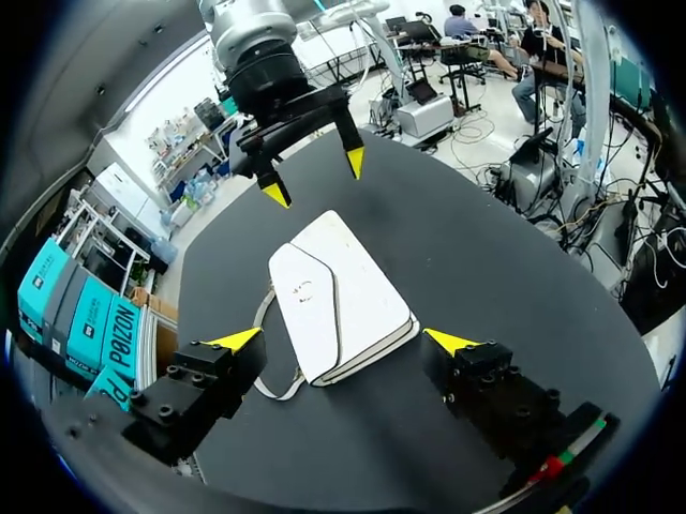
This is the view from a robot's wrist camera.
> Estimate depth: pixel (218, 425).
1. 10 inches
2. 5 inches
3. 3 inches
1
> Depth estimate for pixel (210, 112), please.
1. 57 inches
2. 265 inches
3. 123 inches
3
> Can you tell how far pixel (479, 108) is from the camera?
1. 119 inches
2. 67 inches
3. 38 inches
2
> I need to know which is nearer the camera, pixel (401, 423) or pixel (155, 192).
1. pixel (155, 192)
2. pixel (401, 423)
2
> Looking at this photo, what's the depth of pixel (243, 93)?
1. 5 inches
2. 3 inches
1
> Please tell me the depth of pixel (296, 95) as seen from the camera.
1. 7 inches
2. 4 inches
1
